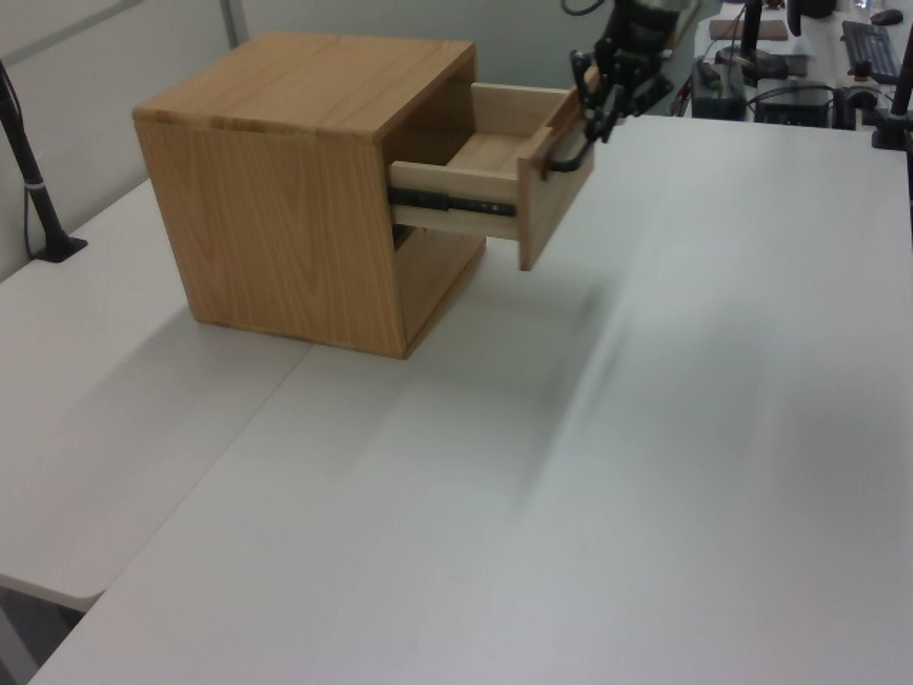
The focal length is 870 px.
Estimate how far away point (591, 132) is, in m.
1.099
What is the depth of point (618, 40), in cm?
100.7
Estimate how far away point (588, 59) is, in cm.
104.5
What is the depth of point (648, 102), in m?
1.072
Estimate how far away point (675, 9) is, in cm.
97.1
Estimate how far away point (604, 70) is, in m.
1.047
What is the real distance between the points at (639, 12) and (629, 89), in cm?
9.7
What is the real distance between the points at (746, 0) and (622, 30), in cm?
17.3
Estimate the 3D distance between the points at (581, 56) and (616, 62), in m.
0.044
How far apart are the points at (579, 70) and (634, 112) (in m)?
0.090
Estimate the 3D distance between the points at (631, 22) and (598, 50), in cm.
5.7
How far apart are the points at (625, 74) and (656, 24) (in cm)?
7.7
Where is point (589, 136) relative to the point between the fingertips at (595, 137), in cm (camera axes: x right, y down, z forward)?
-0.9, 0.1, -1.3
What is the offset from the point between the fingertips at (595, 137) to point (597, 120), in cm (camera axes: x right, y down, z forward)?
-0.3, -1.5, -2.7
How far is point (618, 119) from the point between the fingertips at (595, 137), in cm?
3.9
